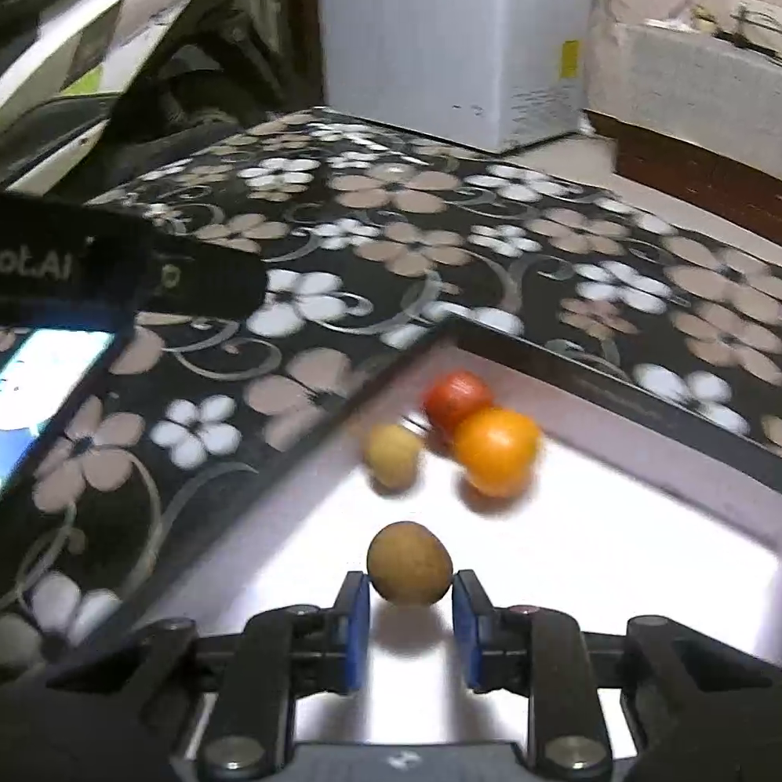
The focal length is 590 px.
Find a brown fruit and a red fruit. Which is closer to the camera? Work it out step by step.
Brown fruit: at (409, 562), depth ≈ 14.4 cm
Red fruit: at (458, 400), depth ≈ 23.1 cm
Depths: 14.4 < 23.1
Closer to the camera: brown fruit
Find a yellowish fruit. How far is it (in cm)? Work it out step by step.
Position in the image: (394, 455)
Edges: (383, 491), (398, 424)
Size in pixels = sqrt((398 - 383)^2 + (491 - 424)^2) = 69 px
Actual size ≈ 2.7 cm
Depth = focal length * actual size / size in pixels = 590 * 2.7 / 69 = 23.1 cm
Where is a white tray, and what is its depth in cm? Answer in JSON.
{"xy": [672, 510], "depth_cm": 22.2}
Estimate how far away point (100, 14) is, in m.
0.683
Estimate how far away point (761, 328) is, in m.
0.315
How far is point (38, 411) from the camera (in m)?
0.259
